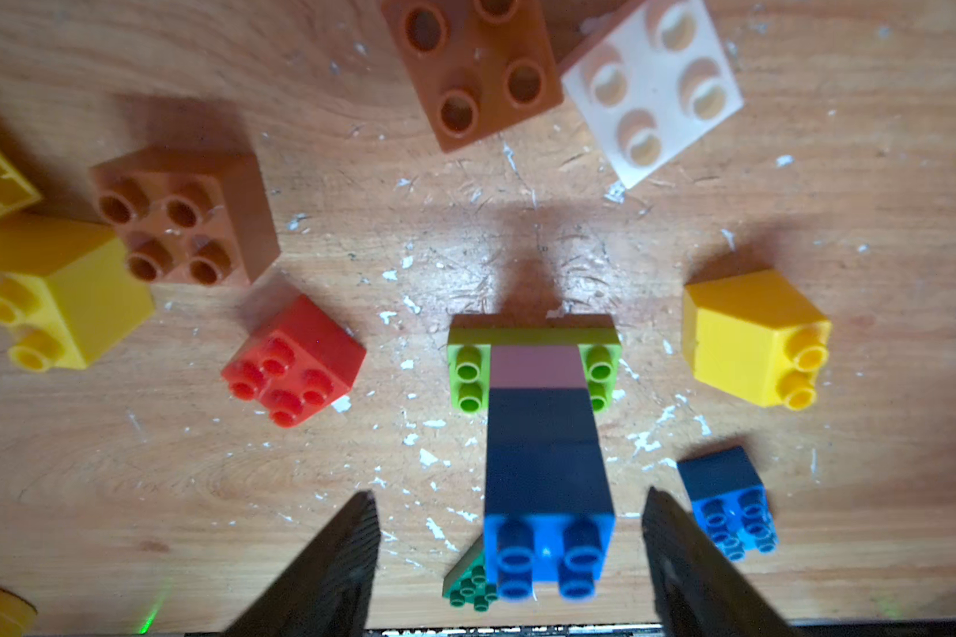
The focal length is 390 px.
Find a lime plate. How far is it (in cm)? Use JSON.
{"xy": [468, 370], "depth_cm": 14.1}
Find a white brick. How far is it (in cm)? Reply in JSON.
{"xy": [653, 74], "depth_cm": 8.8}
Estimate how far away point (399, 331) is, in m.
0.15
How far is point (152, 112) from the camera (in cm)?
10.7
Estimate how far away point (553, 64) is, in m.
0.09
